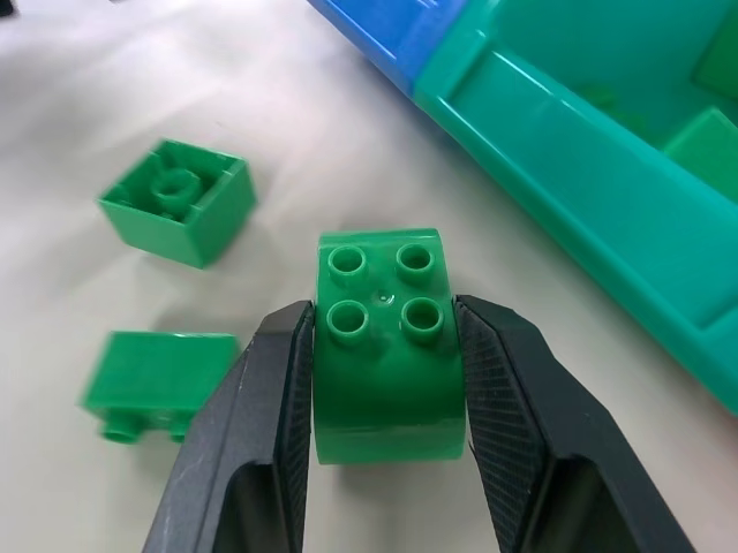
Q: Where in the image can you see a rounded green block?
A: x=385, y=345
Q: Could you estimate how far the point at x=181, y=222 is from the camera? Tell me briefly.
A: Approximately 12.4 cm.
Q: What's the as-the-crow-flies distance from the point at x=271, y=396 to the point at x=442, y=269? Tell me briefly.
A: 5.4 cm or so.
